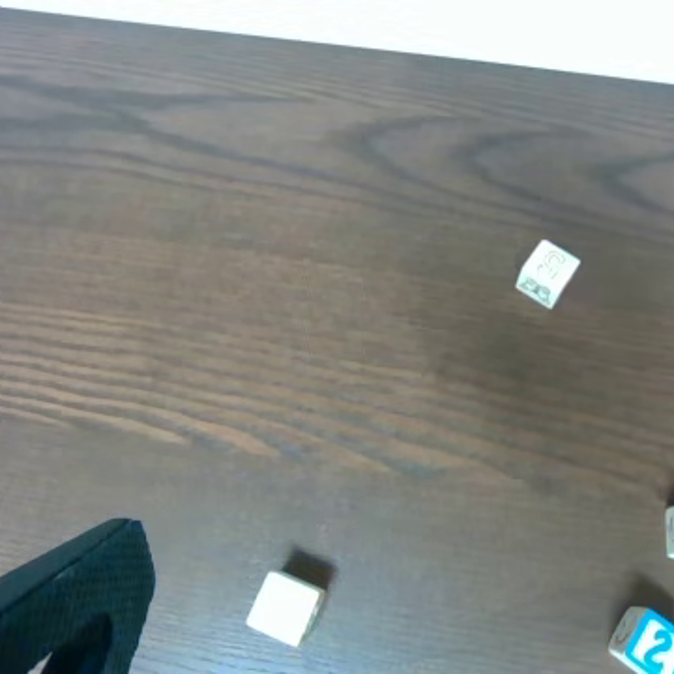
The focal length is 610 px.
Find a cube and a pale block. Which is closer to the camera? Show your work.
Cube: at (285, 607), depth: about 33.1 cm
Pale block: at (553, 264), depth: about 41.1 cm
Depths: 33.1 < 41.1
Closer to the camera: cube
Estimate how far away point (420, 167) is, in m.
0.475
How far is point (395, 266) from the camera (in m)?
0.443
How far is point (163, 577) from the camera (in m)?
0.362
